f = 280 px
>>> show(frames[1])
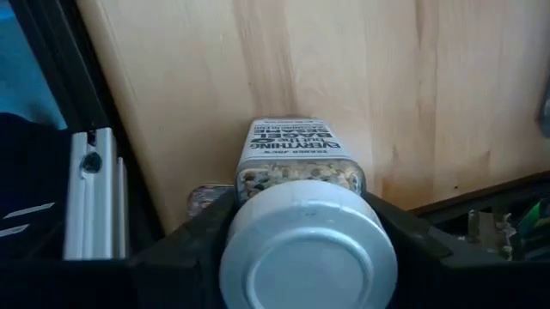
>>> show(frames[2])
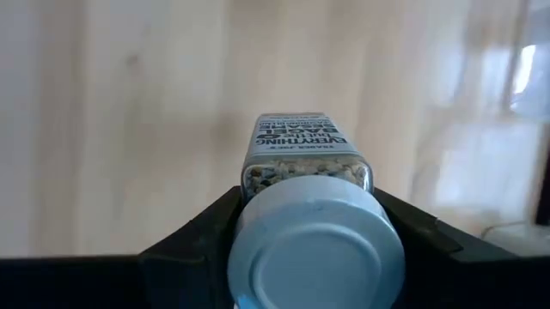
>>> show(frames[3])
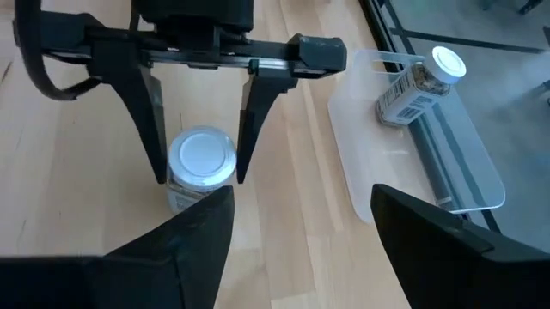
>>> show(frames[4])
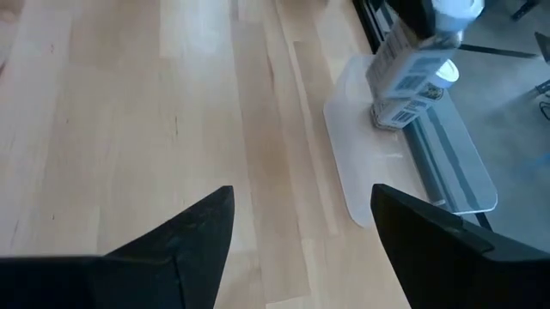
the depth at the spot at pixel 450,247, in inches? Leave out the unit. 2.6
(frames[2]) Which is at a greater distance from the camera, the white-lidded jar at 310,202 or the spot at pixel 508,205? spot at pixel 508,205
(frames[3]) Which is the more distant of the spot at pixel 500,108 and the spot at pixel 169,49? spot at pixel 500,108
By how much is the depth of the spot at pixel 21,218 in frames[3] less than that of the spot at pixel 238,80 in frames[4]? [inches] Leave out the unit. 5.1
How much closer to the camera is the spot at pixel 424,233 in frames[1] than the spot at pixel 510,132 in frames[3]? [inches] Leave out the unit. 72.2
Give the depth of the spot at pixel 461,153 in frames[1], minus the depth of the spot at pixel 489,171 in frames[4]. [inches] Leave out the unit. -59.9
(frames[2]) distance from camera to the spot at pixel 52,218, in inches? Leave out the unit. 7.5
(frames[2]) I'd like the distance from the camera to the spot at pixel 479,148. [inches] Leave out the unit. 14.4
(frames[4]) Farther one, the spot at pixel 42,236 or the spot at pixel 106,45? spot at pixel 106,45
